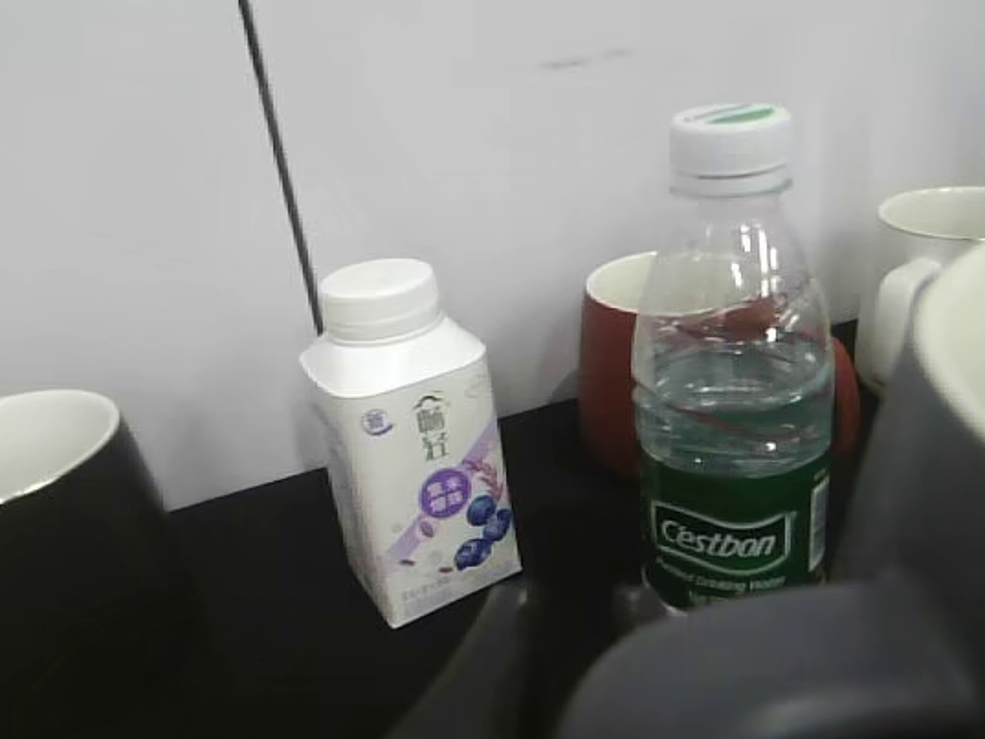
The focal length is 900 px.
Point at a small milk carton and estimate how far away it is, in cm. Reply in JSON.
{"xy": [415, 442], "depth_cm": 30.2}
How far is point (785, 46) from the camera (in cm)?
44.9
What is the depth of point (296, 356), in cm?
40.4
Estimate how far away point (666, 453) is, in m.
0.26
